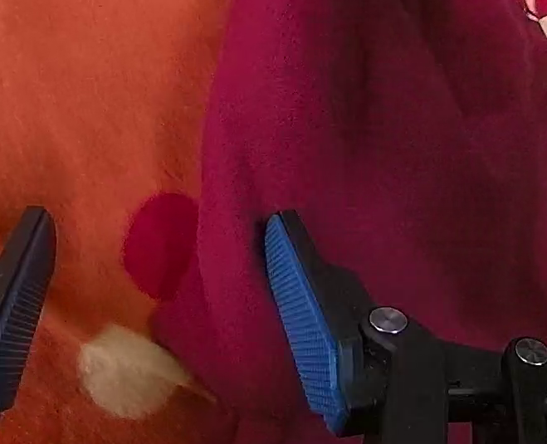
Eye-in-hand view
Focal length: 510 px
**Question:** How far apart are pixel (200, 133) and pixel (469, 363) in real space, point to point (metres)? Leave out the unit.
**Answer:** 0.116

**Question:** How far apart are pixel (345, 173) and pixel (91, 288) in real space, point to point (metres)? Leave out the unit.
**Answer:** 0.076

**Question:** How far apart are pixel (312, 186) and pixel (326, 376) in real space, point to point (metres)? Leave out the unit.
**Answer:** 0.061

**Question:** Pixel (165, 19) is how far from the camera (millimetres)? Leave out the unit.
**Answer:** 164

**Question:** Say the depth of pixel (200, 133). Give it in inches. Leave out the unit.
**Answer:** 6.6

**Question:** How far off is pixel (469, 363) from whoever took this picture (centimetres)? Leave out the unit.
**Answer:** 8.4

